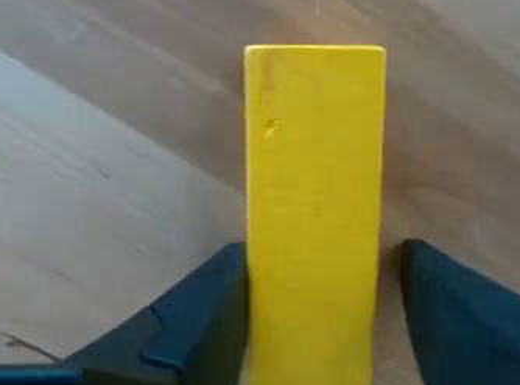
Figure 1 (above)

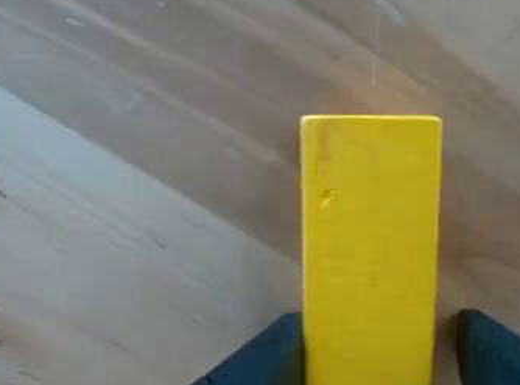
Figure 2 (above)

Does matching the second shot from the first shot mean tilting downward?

no

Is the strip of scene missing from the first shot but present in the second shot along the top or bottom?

top

